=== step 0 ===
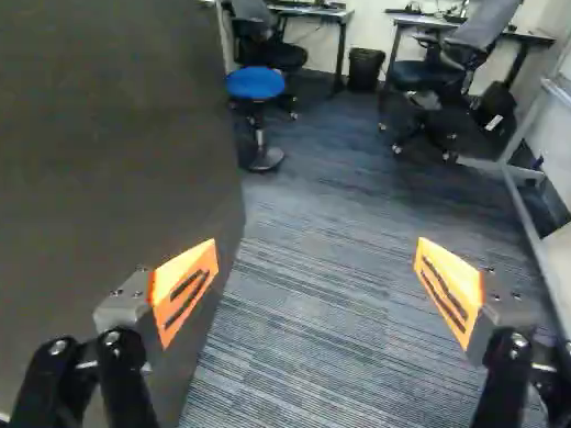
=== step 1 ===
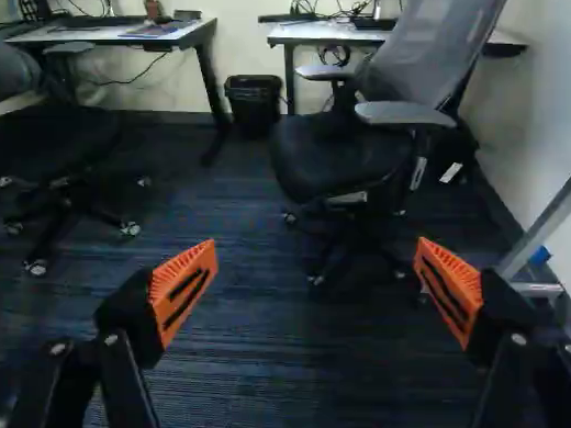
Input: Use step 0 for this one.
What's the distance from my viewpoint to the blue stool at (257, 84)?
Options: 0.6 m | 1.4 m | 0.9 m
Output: 1.4 m
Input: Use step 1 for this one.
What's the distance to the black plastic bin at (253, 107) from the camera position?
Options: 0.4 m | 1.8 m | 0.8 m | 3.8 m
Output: 1.8 m
